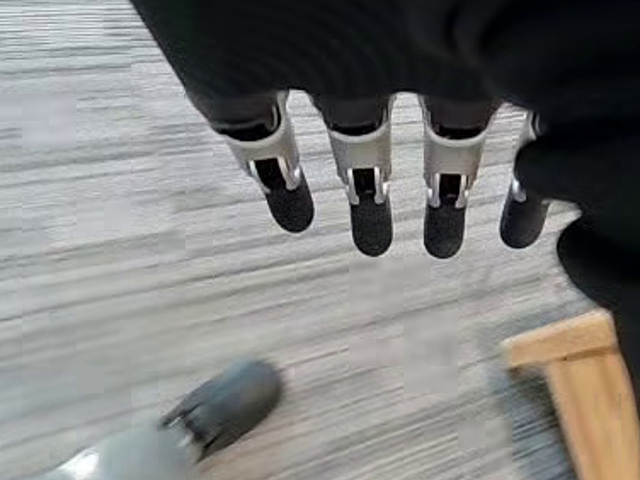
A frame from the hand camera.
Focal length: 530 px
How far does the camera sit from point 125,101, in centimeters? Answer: 61.8 cm
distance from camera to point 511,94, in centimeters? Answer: 6.7 cm
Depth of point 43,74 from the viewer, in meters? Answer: 0.616 m
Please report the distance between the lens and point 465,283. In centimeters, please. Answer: 62.9 cm
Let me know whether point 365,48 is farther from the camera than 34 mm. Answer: yes
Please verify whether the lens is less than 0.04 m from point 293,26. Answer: no
